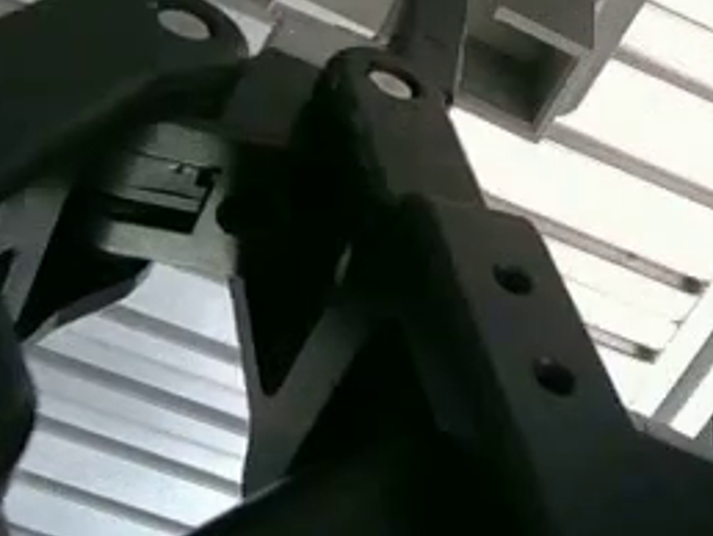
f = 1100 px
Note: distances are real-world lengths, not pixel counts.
(1) need distance the spot at column 51, row 78 to the spot at column 482, row 75
Use a full sentence.
Solution: The segment joining the spot at column 51, row 78 and the spot at column 482, row 75 has a length of 10.7 in.
(2) Tell which is farther away: the spot at column 482, row 75 or the spot at column 418, row 534. Use a full sentence.
Solution: Between the spot at column 482, row 75 and the spot at column 418, row 534, the more distant from the lens is the spot at column 482, row 75.
(3) What's the camera's distance to the spot at column 51, row 78? Use a full sentence.
Solution: In this image, the depth of the spot at column 51, row 78 is roughly 3.8 in.
(4) What is the depth value of the spot at column 6, row 429? Use a full sentence.
Solution: Measured from the camera, the spot at column 6, row 429 is 2.7 in away.
